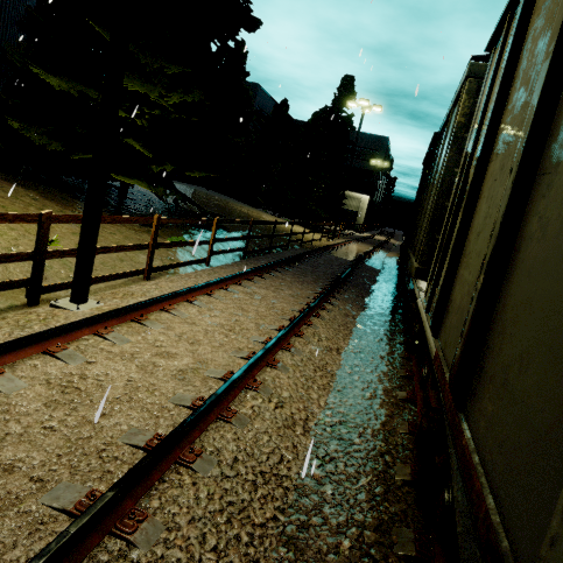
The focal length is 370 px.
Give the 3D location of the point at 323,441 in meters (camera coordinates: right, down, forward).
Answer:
(0.45, 1.62, 3.93)

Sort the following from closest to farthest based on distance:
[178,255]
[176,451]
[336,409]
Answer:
[176,451] → [336,409] → [178,255]

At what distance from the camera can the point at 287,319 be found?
23.4 ft

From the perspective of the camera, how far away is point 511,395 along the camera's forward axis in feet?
4.07

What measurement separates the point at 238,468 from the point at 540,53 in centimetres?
360

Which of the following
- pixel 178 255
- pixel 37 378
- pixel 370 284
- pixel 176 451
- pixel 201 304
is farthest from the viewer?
pixel 370 284

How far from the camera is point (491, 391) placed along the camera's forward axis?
143cm

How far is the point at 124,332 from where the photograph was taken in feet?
17.2

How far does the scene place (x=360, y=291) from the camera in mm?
11561

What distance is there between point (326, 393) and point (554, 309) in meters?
4.11

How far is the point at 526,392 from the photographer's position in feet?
3.72

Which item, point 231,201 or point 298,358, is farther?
point 231,201

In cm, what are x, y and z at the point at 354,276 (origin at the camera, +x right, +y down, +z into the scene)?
(274, -21, 1359)

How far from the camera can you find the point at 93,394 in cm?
383

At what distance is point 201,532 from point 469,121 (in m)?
5.88

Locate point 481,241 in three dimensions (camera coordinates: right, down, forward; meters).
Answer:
(1.22, -0.24, 2.16)

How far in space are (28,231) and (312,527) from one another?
7.88 m

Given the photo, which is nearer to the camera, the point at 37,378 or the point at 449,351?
the point at 449,351

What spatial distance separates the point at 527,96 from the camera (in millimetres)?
1920

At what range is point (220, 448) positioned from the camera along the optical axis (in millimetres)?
3414

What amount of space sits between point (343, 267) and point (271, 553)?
13139 millimetres

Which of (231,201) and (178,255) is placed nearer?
(178,255)

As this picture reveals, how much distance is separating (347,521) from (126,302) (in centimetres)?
477
